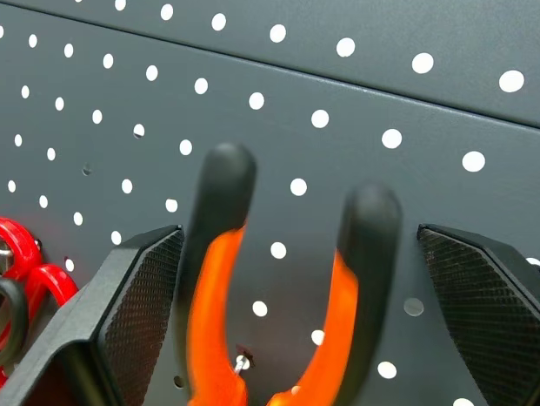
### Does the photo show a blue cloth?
No

### Which one is more in the foreground, the spot at pixel 4,301 or the spot at pixel 496,340?
spot at pixel 496,340

### Quick one: depth of the spot at pixel 504,135 in m?
0.102

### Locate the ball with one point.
No ball in this image

